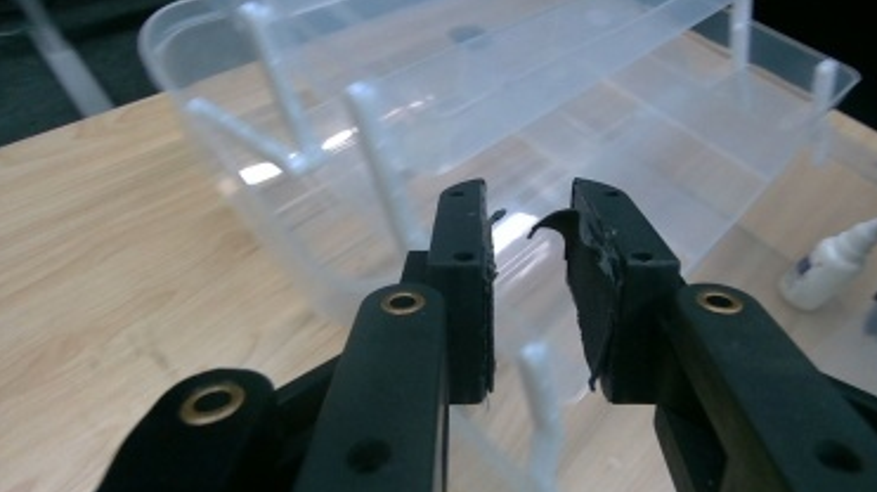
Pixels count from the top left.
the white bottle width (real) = 2.8 cm.
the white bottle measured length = 8.0 cm.
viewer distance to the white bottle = 33.5 cm.
